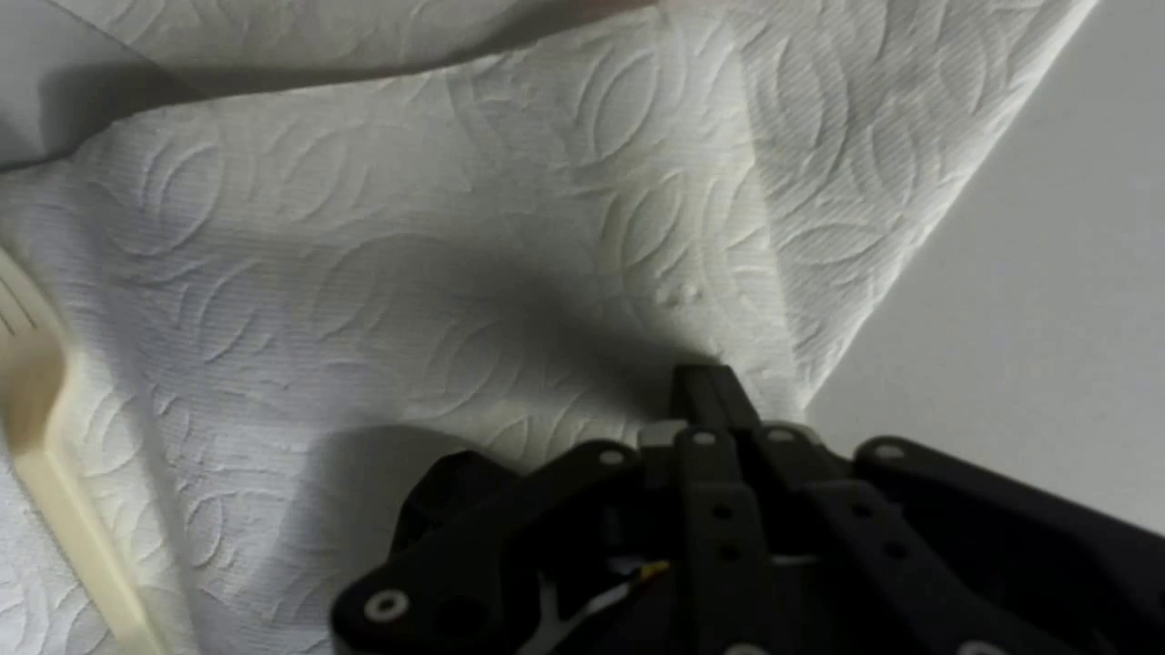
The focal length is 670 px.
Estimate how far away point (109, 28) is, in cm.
16.6
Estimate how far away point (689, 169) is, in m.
0.155
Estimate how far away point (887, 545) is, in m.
0.090
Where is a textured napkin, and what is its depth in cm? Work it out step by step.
Location: (430, 253)
Endpoints: (77, 436), (1010, 118)
Span in pixels = √((1010 - 77)² + (436 - 118)²) = 986 px
True span ≈ 25.0 cm
Depth = focal length × true span / span in pixels = 670 × 25.0 / 986 = 17.0 cm
